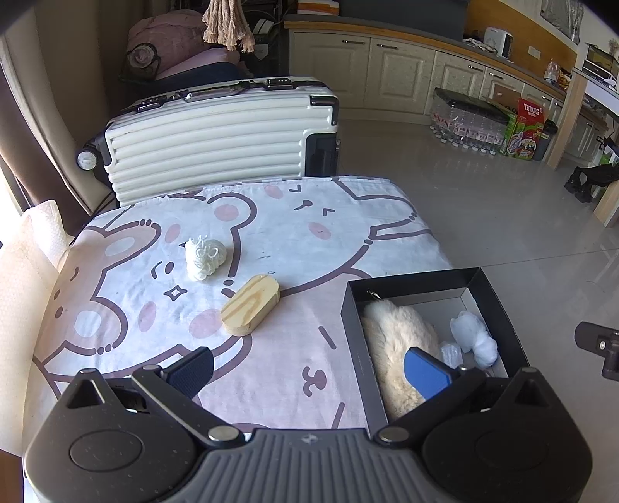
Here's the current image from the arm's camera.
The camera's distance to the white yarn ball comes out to 0.383 metres.
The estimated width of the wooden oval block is 0.050 metres.
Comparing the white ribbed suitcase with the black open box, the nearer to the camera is the black open box.
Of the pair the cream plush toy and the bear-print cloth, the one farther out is the bear-print cloth.
